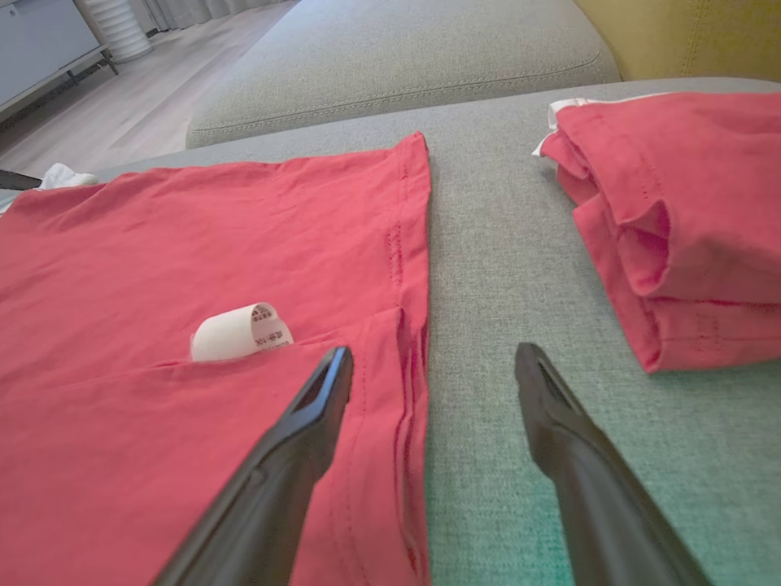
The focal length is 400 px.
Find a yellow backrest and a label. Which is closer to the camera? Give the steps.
Yellow backrest: pixel (760, 41), depth ≈ 34.0 cm
Label: pixel (240, 332), depth ≈ 14.1 cm
Depths: 14.1 < 34.0
Answer: label
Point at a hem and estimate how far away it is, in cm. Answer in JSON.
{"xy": [411, 269], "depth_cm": 16.3}
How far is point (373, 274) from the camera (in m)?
0.17
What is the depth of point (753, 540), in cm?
9.9
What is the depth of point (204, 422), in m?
0.13
